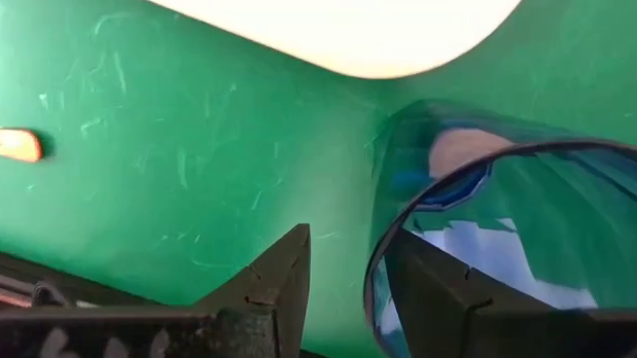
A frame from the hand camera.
(1) Guess how far point (392,286) is from the lens.
Solution: 0.095 meters
(2) So how far is point (313,80) from point (5,27)?
Solution: 0.167 meters
(3) closest to cam between point (313,80) and point (255,278)?
Solution: Point (255,278)
(4) Who is nearer to the camera, point (5,27) or point (407,250)?
Solution: Point (407,250)
(5) Is point (46,112) more in the foreground than point (446,270)?
Solution: No
